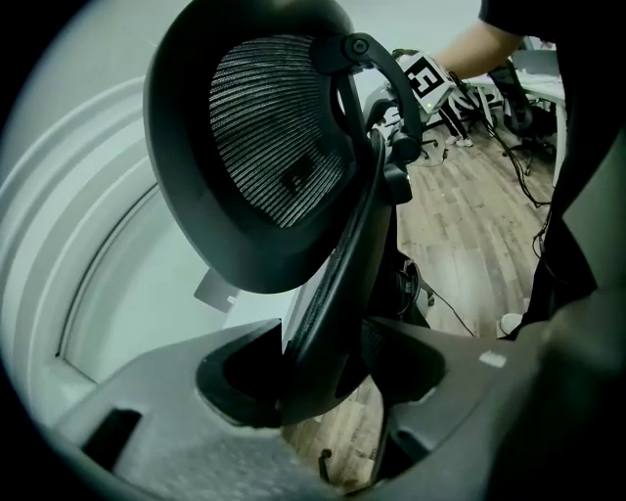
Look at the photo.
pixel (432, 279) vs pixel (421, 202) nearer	pixel (432, 279)
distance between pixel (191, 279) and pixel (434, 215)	81.6 inches
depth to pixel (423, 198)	51.2 inches
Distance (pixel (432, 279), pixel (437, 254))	8.1 inches
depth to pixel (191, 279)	35.1 inches
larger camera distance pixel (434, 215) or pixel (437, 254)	pixel (434, 215)
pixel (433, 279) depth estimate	34.0 inches
